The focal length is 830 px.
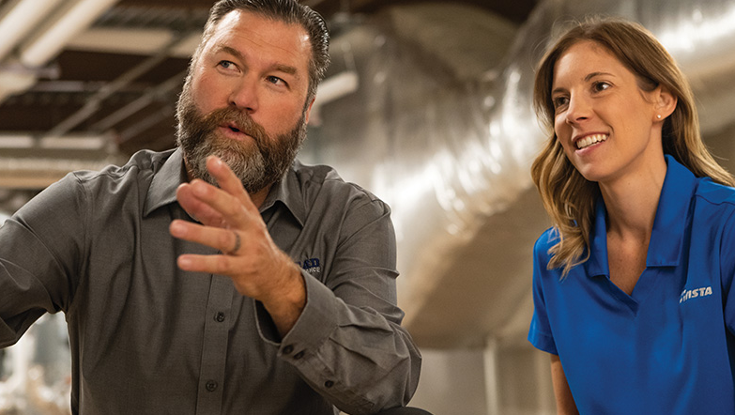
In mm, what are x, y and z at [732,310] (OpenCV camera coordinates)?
(547, 154, 1243)

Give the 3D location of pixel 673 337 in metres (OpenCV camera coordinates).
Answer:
(0.48, 0.20, 1.31)

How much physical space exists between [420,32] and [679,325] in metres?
3.16

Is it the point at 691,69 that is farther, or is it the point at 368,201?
the point at 691,69

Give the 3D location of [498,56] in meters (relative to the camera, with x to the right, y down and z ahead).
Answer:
(0.66, -0.76, 4.18)

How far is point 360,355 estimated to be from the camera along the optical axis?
3.43 feet

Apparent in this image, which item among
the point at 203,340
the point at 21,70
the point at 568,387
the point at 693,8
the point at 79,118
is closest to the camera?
the point at 203,340

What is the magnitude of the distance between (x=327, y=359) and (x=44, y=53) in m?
3.58

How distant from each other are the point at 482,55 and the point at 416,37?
0.37 meters

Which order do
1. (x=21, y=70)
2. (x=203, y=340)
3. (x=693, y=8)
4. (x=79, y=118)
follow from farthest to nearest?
(x=79, y=118), (x=21, y=70), (x=693, y=8), (x=203, y=340)

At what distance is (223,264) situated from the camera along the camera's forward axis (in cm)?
86

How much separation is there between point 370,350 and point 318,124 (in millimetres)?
4093

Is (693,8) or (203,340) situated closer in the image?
(203,340)

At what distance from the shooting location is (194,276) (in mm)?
1266

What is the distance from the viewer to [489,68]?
13.5 feet

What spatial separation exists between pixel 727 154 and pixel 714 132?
11 cm

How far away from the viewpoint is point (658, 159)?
4.62ft

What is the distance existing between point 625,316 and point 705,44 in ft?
5.37

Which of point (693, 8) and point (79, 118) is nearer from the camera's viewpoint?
point (693, 8)

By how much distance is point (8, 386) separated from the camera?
29.1 feet

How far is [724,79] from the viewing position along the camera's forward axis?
8.79 feet

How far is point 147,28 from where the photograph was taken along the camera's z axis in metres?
4.71

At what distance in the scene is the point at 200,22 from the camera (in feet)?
15.3
